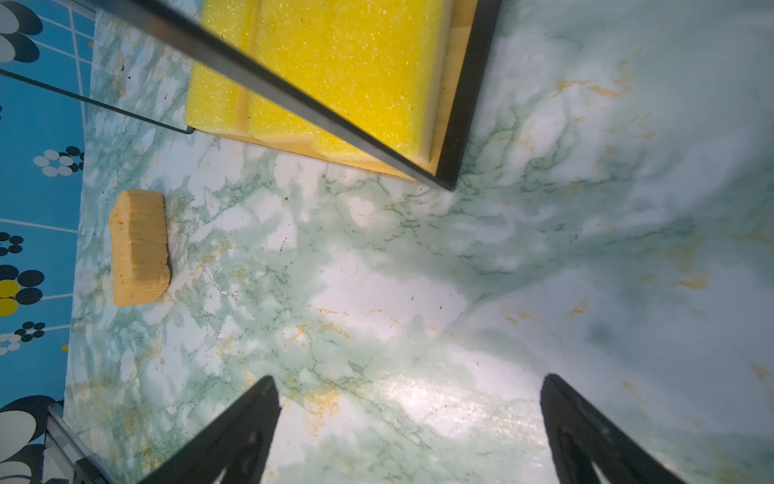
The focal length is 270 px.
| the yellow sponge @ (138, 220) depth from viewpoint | 29.4 cm |
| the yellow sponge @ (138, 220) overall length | 11.7 cm |
